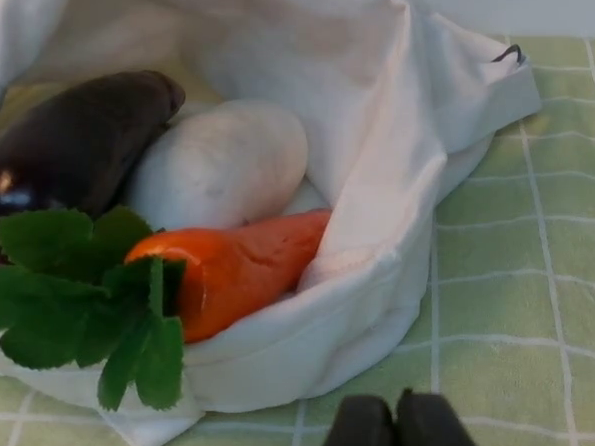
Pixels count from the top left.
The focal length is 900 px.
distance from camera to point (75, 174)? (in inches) 12.1
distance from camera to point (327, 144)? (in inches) 15.9
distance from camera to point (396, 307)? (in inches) 14.1
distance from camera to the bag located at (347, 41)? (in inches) 14.6
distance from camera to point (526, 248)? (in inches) 16.2
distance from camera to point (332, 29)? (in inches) 14.5
